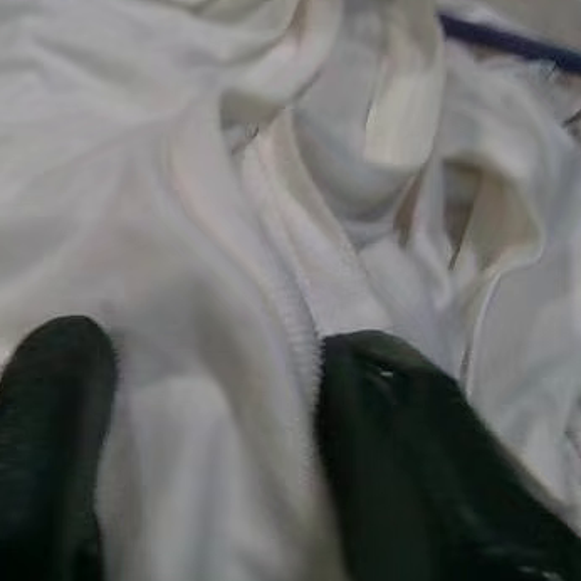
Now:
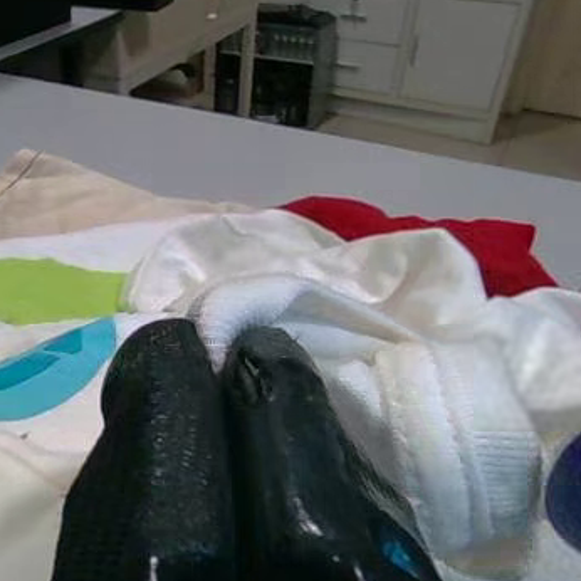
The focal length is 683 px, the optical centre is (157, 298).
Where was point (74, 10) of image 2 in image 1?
out of view
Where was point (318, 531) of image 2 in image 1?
on the gripper
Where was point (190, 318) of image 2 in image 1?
on the gripper
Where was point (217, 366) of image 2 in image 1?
on the gripper
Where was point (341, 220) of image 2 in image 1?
out of view
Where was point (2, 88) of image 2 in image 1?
out of view
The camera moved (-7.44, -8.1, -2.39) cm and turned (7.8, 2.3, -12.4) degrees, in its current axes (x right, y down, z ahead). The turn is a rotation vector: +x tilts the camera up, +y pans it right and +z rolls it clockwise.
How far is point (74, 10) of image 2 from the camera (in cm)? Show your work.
Same point in image 1: out of view, so can't triangulate
Depth ≈ 99.6 cm
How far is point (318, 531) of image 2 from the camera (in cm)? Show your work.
Same point in image 1: it moves with the camera, so can't triangulate
Depth ≈ 5.8 cm
